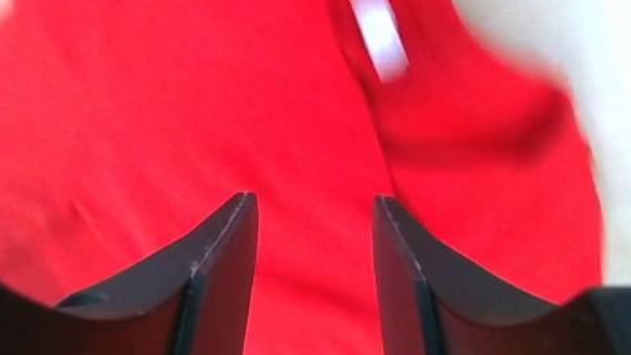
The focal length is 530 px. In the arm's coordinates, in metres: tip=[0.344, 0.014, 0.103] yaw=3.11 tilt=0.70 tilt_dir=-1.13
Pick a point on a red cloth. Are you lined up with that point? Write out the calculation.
Red cloth: pixel (176, 64)
Spot straight below the gripper: (388, 137)
Error right in the image ≈ -0.105 m
Error up in the image ≈ 0.027 m
Image right, in the arm's axes = (cos(yaw), sin(yaw)) = (cos(3.11), sin(3.11)) = (-1.000, 0.032)
Image up, in the arm's axes = (-sin(yaw), cos(yaw)) = (-0.032, -1.000)
Move = error right · image right + error up · image up = -0.105 · (-1.000, 0.032) + 0.027 · (-0.032, -1.000) = (0.104, -0.030) m
Target = tip + move = (0.344, 0.014) + (0.104, -0.030) = (0.448, -0.016) m
Distance to move = √(0.104² + (-0.030)²) = 0.108 m
Lined up (within 0.02 m)? 0.108 ≥ 0.02, so no
